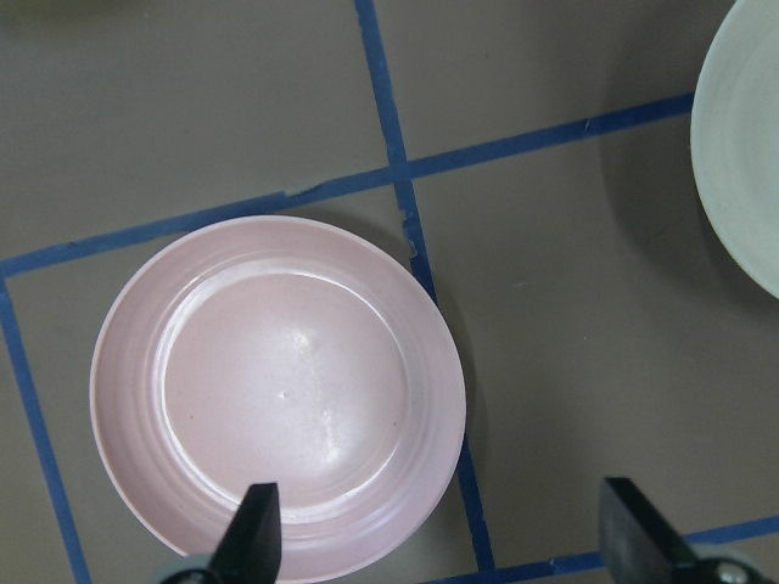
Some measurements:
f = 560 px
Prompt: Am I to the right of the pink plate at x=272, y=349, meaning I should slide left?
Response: Yep

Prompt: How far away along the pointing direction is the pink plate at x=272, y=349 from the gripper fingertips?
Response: ~0.16 metres

